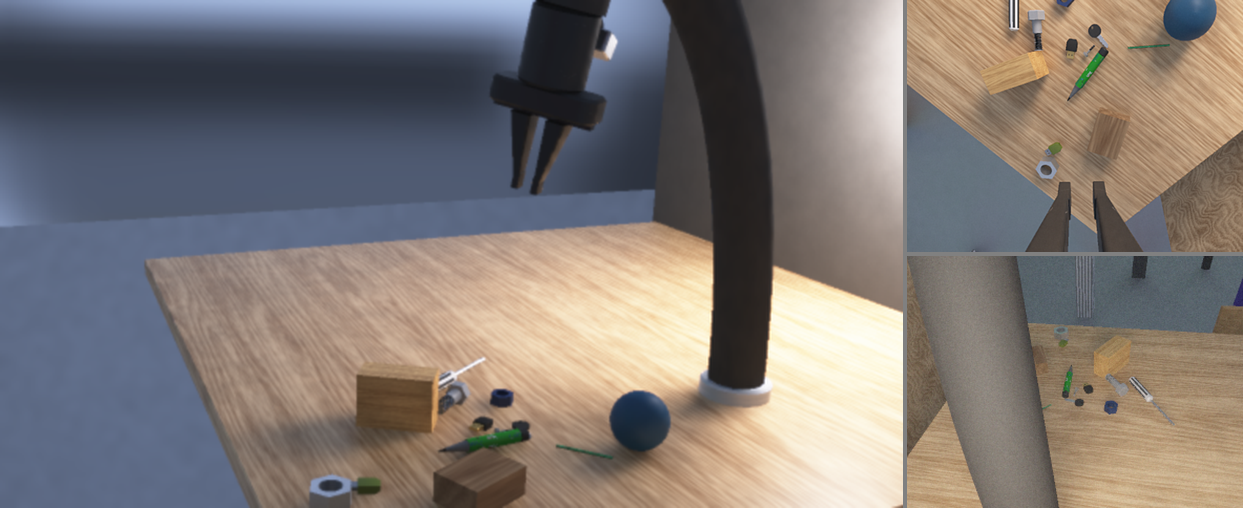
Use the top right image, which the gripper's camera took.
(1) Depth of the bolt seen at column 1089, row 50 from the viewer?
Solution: Depth: 40.7cm.
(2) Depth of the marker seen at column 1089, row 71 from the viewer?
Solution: Depth: 41.0cm.
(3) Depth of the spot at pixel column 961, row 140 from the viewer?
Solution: Depth: 145.5cm.
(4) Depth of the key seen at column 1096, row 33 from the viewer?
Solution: Depth: 39.8cm.
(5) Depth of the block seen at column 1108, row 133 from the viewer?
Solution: Depth: 42.3cm.
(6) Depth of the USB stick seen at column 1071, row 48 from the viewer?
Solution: Depth: 40.8cm.
